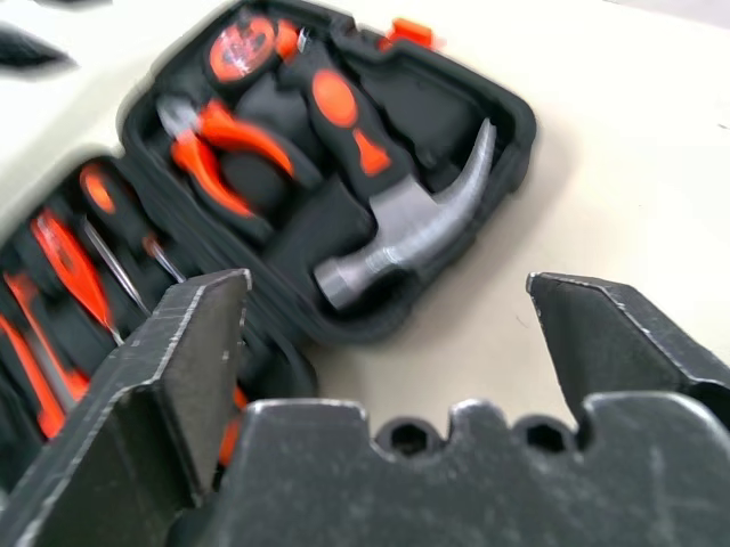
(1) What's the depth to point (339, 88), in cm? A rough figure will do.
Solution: That's 23 centimetres.
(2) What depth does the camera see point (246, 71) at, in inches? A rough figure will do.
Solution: I'd say 11 inches.
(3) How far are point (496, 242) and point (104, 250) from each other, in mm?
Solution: Roughly 210 millimetres.
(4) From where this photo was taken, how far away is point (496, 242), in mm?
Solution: 210 millimetres from the camera.
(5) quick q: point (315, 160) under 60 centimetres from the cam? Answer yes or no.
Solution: Yes.
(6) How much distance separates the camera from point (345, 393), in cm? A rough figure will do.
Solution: Approximately 20 centimetres.
